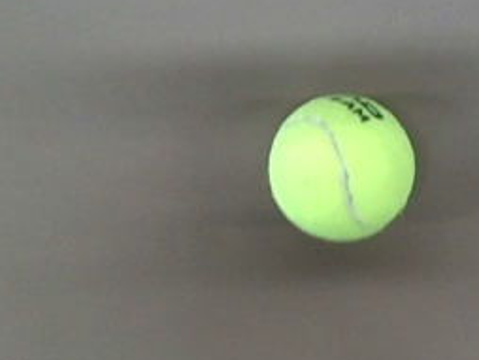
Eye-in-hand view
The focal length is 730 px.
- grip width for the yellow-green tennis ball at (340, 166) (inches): 2.5
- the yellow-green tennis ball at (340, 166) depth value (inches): 12.2
